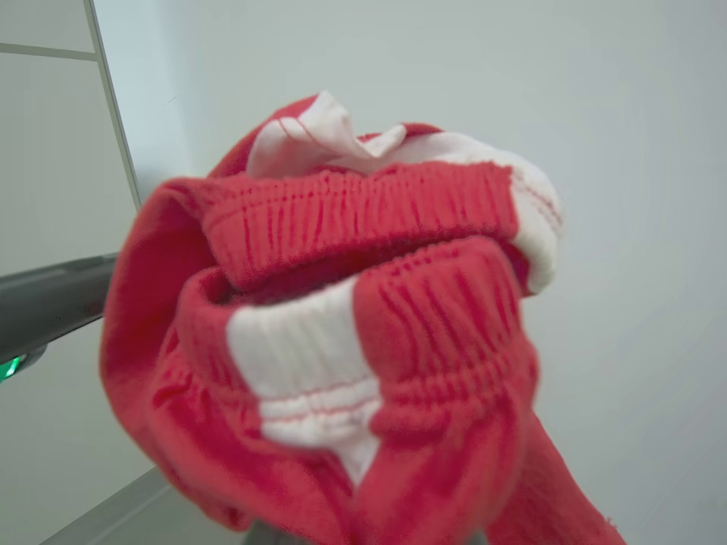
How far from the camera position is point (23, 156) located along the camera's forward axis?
492mm

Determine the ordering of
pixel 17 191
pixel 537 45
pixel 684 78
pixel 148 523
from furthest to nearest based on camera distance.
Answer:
1. pixel 148 523
2. pixel 17 191
3. pixel 537 45
4. pixel 684 78

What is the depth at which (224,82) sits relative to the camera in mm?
732

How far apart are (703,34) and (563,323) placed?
321mm

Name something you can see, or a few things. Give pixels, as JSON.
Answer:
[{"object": "clothing", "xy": [360, 333]}]

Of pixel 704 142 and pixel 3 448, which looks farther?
pixel 3 448

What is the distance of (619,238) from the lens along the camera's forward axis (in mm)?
405

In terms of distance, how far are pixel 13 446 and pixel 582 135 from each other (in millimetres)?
884

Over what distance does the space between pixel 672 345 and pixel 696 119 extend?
238 millimetres

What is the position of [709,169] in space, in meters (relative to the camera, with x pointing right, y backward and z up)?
(0.334, -0.344, 0.101)

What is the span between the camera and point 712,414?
1.270 feet

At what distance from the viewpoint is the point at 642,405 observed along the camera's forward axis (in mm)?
432

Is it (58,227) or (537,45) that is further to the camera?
(58,227)

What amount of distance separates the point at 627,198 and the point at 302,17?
20.65 inches

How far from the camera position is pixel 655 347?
40.8 centimetres

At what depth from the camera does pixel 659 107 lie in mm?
357

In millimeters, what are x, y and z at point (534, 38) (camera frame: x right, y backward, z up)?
(185, -410, 255)

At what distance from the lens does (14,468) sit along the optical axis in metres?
0.535
